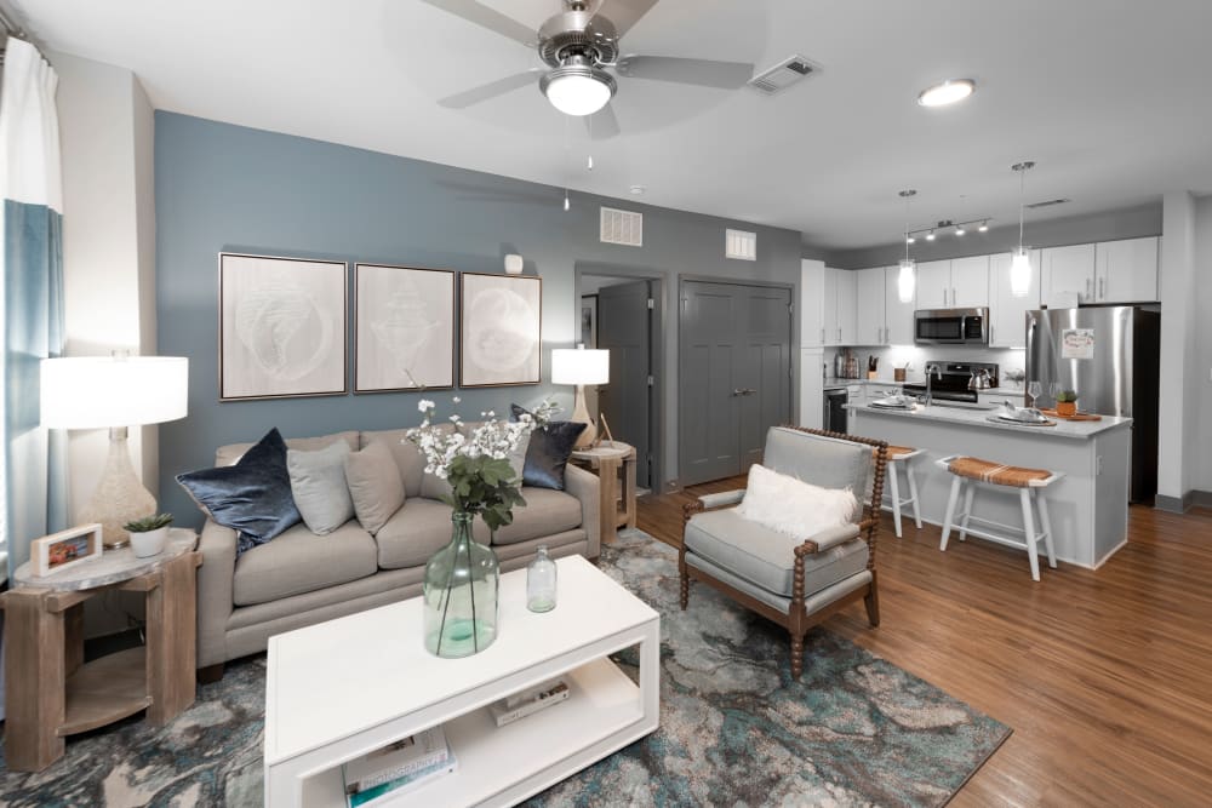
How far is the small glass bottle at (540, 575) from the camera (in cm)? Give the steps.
Edge pixels: (541, 545), (541, 613)
Physical size ≈ 24.8 cm
Apparent size = 613 − 545 = 68 px
Focal length ≈ 550 px
Distance = focal length × physical size ÷ apparent size = 550 × 24.8 ÷ 68 = 200.6 cm
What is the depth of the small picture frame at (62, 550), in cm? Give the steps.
Edge pixels: (29, 562), (102, 536)
Physical size ≈ 27.3 cm
Apparent size = √((102 − 29)² + (562 − 536)²) = 77 px
Distance = focal length × physical size ÷ apparent size = 550 × 27.3 ÷ 77 = 195.0 cm
